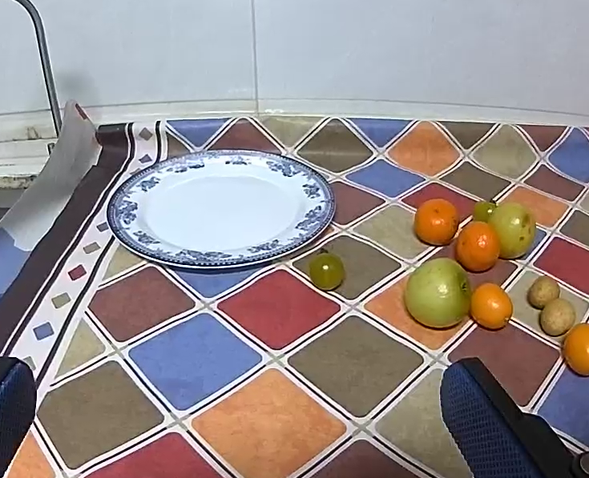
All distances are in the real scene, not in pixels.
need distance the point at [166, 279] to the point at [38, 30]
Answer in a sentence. The estimated distance from the point at [38, 30] to the point at [166, 279] is 0.301 m.
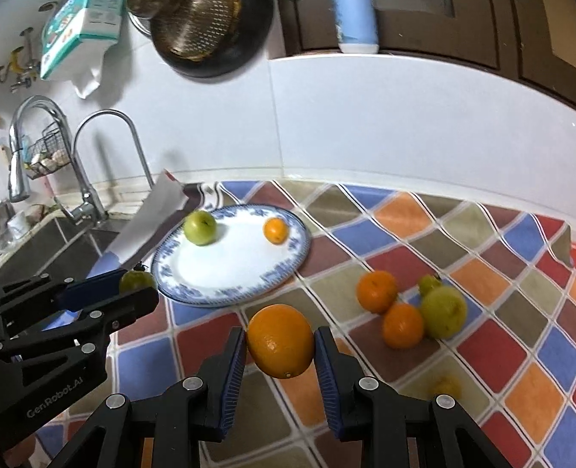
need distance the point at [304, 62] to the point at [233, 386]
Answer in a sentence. The estimated distance from the point at [233, 386] to the point at [304, 62] is 0.393 m.
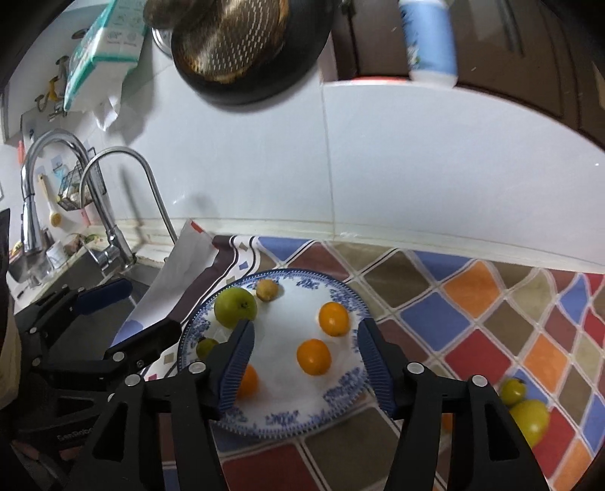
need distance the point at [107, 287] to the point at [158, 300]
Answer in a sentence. The estimated distance from the point at [158, 300] to the point at [107, 287] is 0.167 m.
